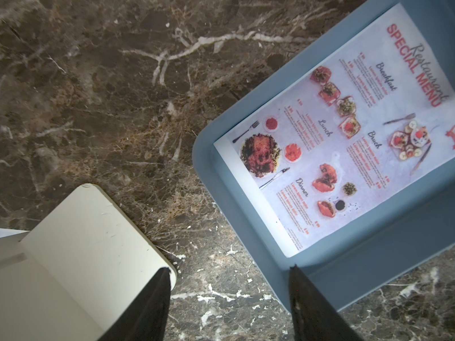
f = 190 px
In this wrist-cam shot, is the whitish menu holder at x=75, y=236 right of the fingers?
No.
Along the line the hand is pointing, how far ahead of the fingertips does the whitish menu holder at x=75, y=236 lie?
9 centimeters.
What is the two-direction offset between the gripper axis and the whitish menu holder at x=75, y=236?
Left by 16 centimeters, down by 6 centimeters.
